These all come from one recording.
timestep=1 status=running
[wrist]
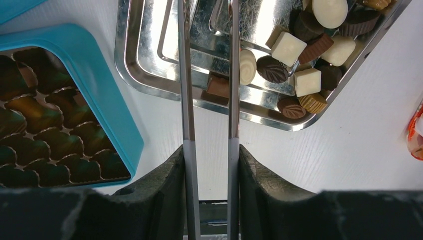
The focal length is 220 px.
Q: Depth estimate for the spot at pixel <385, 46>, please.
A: 0.239 meters
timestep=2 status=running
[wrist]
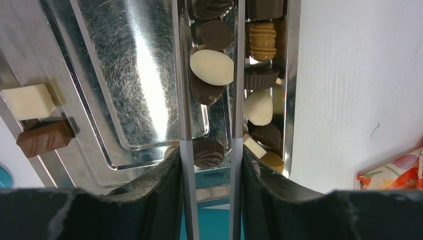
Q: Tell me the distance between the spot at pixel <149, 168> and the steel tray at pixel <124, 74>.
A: 0.102 meters
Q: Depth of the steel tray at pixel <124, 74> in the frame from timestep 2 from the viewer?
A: 0.189 meters
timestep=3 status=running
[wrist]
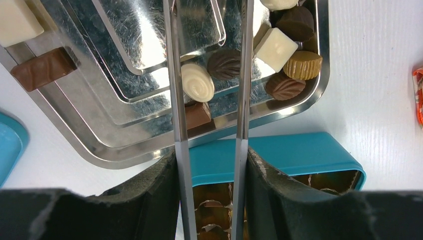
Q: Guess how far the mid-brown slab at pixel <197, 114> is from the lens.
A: 0.200 meters
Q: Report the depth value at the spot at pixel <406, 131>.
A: 0.262 meters
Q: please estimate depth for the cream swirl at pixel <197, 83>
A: 0.189 meters
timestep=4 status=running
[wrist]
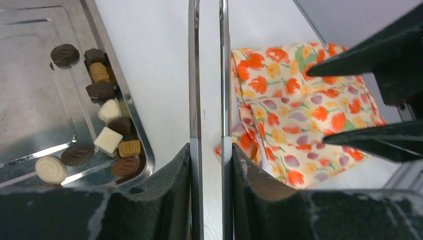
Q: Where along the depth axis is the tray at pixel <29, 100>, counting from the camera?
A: 0.285 meters
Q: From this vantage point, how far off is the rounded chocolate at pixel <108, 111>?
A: 0.299 meters
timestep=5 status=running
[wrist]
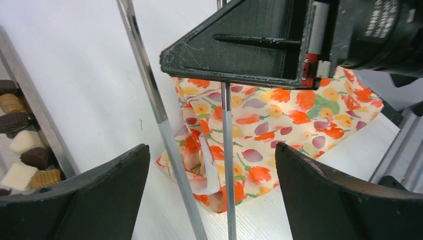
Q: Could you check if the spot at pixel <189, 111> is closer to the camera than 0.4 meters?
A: Yes
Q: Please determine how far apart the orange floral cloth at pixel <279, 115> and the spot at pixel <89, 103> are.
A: 0.294 meters
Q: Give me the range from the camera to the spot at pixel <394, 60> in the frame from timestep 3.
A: 0.213 meters
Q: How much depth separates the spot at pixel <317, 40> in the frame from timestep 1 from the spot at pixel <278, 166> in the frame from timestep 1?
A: 0.142 meters
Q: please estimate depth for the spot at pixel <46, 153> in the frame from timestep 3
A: 0.226 meters
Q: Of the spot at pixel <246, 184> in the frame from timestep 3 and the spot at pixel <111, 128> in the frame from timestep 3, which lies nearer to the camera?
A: The spot at pixel <246, 184> in the frame from timestep 3
